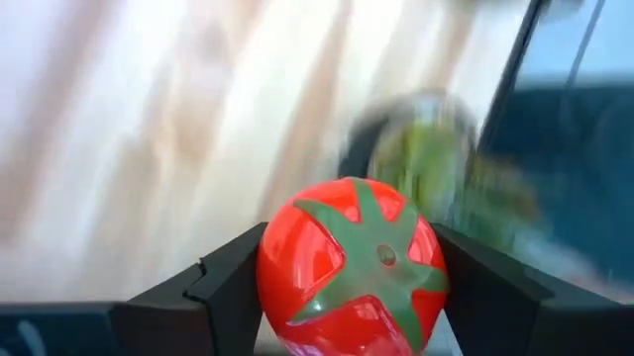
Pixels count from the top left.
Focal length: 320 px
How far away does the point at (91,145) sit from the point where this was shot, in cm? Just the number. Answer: 18.7
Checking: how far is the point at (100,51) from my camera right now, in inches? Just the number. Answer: 7.3
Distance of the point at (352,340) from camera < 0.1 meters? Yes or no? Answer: yes
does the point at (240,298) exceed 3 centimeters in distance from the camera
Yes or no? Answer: yes
